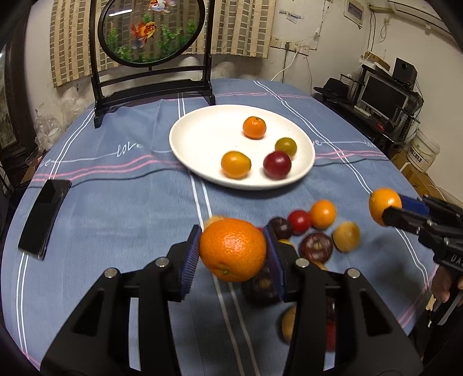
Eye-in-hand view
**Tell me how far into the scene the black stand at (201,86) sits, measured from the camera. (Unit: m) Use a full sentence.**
The estimated depth of the black stand at (201,86) from the camera is 0.482 m.

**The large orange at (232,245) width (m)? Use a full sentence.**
The physical width of the large orange at (232,245) comes out to 0.040 m.

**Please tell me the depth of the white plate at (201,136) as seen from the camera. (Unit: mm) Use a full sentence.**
The distance between the lens and the white plate at (201,136) is 325 mm.

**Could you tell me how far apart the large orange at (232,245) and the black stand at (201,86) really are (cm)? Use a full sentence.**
The Euclidean distance from the large orange at (232,245) to the black stand at (201,86) measures 51.7 cm.

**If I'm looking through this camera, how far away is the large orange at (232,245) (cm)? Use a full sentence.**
The large orange at (232,245) lies at roughly 9.4 cm from the camera.

